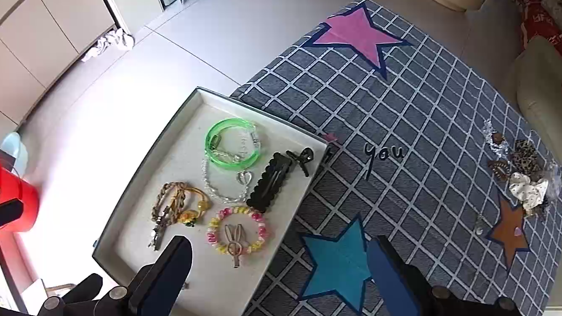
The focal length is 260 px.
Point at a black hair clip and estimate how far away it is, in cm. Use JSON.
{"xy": [267, 187], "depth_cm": 32.8}
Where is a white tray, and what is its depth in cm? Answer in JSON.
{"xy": [209, 308], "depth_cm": 27.9}
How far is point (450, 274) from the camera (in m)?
0.295
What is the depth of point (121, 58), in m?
1.141
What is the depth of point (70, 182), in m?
0.908
